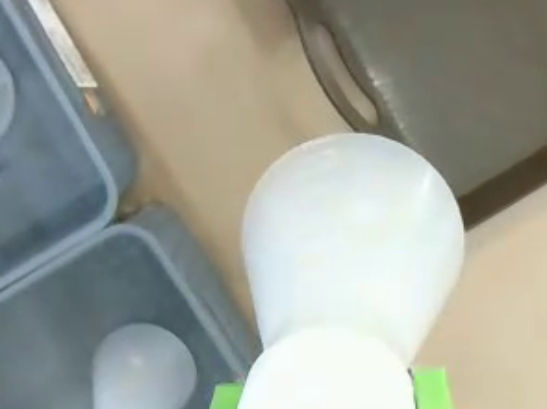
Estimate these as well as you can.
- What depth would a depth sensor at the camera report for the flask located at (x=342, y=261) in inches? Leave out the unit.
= 6.6
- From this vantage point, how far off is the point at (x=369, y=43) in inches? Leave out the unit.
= 18.9
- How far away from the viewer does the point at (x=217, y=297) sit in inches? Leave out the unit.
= 19.1
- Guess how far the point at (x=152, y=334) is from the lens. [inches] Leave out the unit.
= 20.2
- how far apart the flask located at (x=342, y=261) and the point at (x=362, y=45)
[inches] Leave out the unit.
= 13.5
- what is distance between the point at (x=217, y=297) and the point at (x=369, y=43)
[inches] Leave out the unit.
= 8.5
